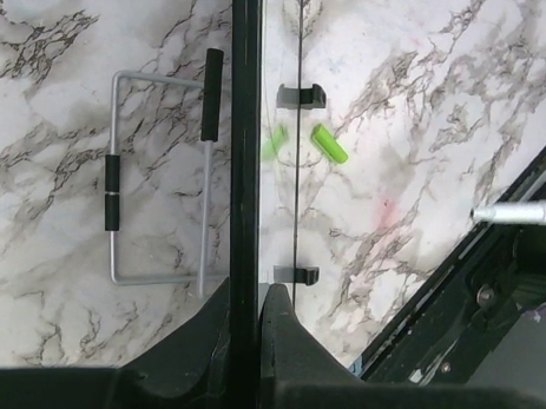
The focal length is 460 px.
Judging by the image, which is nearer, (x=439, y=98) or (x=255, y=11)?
(x=255, y=11)

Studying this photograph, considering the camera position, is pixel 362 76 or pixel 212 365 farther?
pixel 362 76

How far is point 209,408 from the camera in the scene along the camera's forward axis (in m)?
0.061

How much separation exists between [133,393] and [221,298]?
0.265 feet

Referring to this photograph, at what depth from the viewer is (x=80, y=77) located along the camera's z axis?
320 millimetres

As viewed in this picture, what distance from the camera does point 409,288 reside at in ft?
1.612

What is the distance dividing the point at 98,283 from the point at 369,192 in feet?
0.864

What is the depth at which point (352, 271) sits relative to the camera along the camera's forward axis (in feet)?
1.475

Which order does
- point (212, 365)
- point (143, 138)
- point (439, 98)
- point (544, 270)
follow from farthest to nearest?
point (544, 270) > point (439, 98) > point (143, 138) > point (212, 365)

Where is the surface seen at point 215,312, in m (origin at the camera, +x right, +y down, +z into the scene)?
(-0.014, 0.026, 0.109)

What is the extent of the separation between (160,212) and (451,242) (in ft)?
1.095

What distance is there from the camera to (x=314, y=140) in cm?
41.7

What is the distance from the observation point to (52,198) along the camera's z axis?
0.314 m

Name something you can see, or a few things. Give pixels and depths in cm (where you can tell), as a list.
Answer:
- green marker cap (329,143): 41.6 cm
- wire stand (112,193)

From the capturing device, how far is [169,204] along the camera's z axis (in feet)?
1.165

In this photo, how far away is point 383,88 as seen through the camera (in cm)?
45.8

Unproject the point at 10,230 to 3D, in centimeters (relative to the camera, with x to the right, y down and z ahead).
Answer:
(-17.5, 1.7, 30.2)

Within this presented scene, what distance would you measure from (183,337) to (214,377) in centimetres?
2.2
